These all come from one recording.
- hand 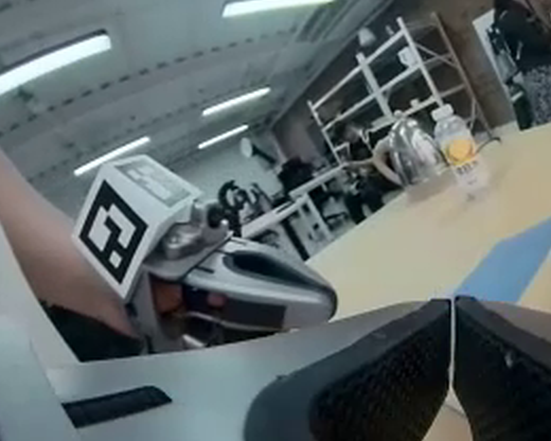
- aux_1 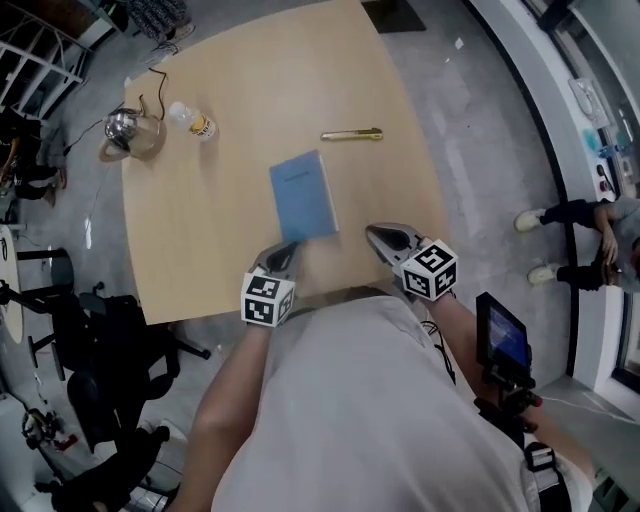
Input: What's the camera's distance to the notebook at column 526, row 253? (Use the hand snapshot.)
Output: 0.9 ft.
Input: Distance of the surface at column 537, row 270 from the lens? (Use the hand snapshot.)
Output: 0.8 ft.
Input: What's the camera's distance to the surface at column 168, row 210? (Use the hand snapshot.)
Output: 0.8 ft.
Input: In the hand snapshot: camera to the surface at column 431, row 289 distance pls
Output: 1.2 ft.
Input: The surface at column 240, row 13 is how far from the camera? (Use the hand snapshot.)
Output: 8.6 ft.
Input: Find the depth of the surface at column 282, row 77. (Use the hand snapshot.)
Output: 16.9 ft.
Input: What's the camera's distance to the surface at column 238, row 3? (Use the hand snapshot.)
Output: 8.1 ft.
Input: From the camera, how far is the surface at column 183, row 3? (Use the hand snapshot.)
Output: 9.0 ft.
